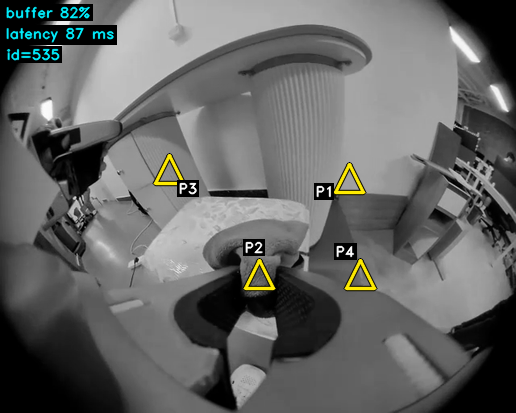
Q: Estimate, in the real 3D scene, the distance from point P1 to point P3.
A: Roughly 107 cm
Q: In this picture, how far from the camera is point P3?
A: Roughly 46 cm
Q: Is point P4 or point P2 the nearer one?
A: Point P2
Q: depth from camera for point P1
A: Roughly 72 cm
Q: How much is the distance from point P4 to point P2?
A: Roughly 67 cm
